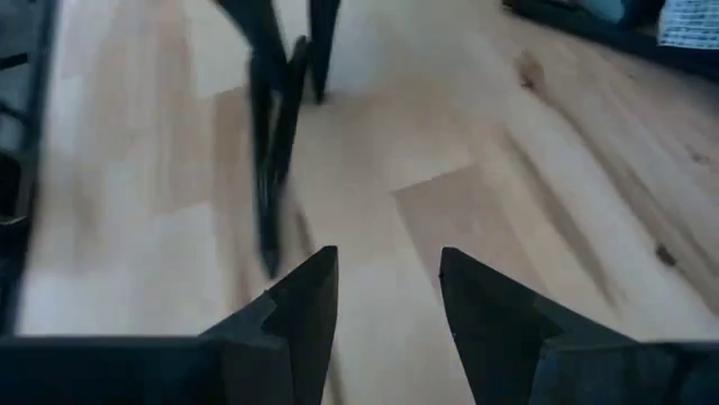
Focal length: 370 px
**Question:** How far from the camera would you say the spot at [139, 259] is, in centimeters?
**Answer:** 17.8 cm.

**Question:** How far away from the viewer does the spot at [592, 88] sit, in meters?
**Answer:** Roughly 0.192 m from the viewpoint.

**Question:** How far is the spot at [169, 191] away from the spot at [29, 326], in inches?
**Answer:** My estimate is 3.4 in.

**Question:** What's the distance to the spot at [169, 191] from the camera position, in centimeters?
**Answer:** 19.4 cm or so.

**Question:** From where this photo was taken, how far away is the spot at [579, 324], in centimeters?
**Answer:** 6.3 cm, roughly.

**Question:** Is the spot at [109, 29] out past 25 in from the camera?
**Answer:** no

